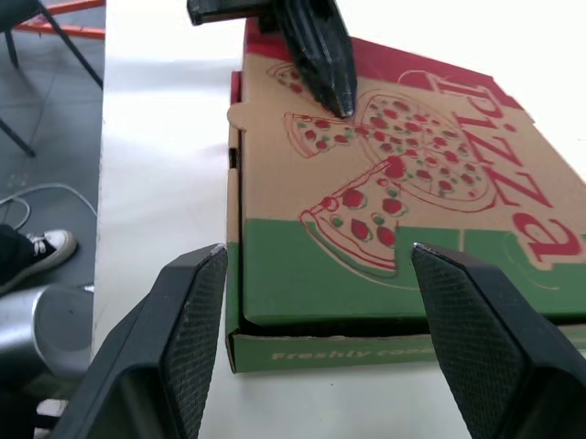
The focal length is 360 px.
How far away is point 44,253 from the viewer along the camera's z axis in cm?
95.0

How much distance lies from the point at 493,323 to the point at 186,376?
5.8 centimetres

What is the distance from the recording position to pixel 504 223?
0.182m

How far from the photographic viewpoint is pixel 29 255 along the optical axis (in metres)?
0.921

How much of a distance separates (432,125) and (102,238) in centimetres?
21.3

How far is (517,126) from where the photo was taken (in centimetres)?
24.5

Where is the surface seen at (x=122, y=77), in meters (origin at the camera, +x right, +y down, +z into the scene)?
(-0.143, -0.119, 0.294)

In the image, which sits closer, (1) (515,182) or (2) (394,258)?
(2) (394,258)

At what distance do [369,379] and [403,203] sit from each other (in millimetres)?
87

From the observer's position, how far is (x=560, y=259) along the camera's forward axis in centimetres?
17.4

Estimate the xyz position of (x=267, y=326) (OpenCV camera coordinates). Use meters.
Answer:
(-0.010, 0.038, 0.128)

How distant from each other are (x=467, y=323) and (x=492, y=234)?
0.119m

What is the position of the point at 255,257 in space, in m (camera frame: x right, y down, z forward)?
(-0.015, 0.014, 0.139)

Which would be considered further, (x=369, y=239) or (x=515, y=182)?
(x=515, y=182)

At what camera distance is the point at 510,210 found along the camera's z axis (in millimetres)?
189

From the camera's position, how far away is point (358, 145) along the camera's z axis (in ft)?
0.637

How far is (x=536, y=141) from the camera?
0.781ft

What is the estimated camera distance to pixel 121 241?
0.211m

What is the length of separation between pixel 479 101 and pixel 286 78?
143mm

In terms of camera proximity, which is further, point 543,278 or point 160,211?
point 160,211

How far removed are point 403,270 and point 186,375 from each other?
108 mm
